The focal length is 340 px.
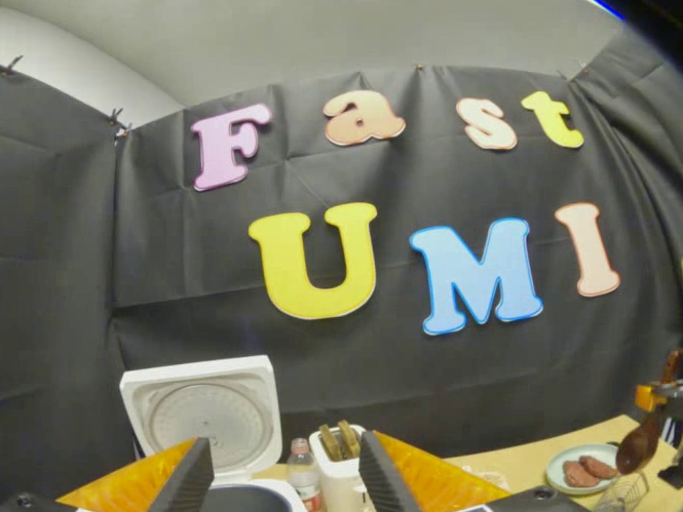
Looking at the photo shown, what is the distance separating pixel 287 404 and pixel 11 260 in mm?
941

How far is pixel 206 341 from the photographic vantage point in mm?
890

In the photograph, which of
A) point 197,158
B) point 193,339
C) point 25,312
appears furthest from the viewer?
point 197,158

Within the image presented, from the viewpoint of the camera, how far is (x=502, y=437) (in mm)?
764

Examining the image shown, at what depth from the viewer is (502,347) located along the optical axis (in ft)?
2.700

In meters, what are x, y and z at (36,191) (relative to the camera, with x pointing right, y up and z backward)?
(-0.923, 0.282, -0.674)

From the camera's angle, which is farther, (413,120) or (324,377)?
(413,120)

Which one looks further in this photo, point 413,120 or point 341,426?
point 413,120

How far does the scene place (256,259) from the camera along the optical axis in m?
0.941

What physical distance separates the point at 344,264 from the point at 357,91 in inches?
28.45

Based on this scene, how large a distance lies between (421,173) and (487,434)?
0.900 meters

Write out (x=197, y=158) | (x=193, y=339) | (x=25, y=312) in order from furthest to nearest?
1. (x=197, y=158)
2. (x=193, y=339)
3. (x=25, y=312)

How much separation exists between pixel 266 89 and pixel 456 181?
817mm

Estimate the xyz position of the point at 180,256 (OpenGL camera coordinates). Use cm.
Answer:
(-51.4, 1.0, -96.1)

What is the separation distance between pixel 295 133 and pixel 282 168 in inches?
6.45

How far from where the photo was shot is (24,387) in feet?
1.555

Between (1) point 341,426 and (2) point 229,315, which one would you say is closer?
(1) point 341,426

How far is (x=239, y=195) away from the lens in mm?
1002

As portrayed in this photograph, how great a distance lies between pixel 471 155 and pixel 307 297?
28.27 inches

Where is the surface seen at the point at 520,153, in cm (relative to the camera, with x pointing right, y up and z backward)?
(60.9, 40.2, -93.3)

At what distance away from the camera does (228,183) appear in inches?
40.47

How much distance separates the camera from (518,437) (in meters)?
0.756

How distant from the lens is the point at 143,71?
2.231 meters
